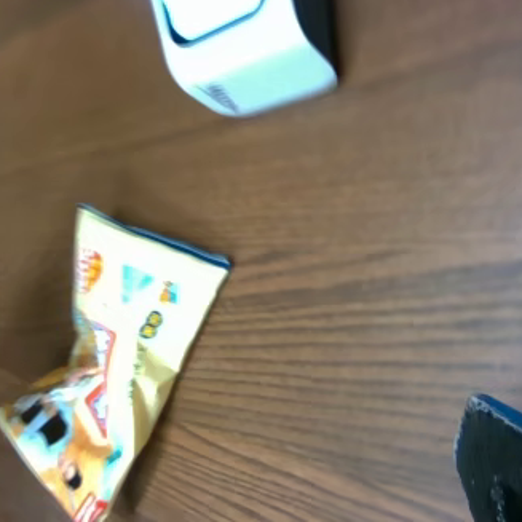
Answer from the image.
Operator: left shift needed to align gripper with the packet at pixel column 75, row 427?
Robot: yes
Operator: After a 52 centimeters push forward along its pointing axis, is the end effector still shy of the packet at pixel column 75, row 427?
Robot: no
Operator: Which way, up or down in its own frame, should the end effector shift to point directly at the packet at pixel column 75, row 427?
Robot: down
